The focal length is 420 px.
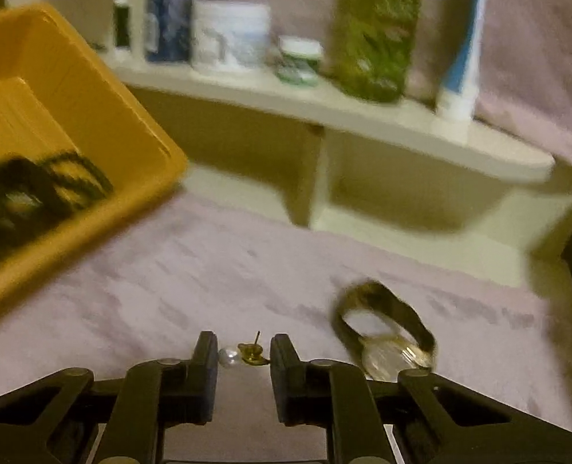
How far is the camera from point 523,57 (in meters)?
0.262

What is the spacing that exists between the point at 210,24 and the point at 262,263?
0.181 metres

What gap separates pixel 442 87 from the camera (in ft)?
0.921

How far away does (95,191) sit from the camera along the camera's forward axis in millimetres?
301

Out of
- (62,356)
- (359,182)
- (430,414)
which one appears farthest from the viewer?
(359,182)

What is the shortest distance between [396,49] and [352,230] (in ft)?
0.459

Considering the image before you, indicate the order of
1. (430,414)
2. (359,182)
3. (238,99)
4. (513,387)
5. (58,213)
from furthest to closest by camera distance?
(359,182), (238,99), (58,213), (513,387), (430,414)

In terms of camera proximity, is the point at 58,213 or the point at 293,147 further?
the point at 293,147

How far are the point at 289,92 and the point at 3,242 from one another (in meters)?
0.210

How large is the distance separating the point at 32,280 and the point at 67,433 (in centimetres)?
19.9

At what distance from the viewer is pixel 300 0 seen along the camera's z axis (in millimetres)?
308

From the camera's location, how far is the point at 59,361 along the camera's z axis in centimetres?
18.2

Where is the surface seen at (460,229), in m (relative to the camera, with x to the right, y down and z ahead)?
(0.155, -0.003, 0.358)

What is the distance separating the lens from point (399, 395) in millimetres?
83

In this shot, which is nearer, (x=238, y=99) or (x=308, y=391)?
(x=308, y=391)

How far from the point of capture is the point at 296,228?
31.0 centimetres

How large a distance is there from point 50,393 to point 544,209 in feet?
1.215

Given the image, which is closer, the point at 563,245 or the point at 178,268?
the point at 178,268

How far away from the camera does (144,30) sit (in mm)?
325

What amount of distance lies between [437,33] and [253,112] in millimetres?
180

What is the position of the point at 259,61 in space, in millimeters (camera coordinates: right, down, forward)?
(-19, -132, 312)

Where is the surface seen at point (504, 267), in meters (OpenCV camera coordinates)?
(0.181, 0.028, 0.318)

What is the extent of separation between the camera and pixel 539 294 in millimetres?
290
